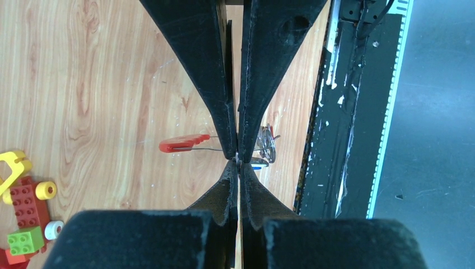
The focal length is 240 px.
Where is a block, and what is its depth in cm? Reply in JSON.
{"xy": [25, 239], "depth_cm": 34.1}
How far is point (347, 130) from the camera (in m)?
0.405
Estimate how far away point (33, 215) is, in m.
0.360
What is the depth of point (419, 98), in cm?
40.6
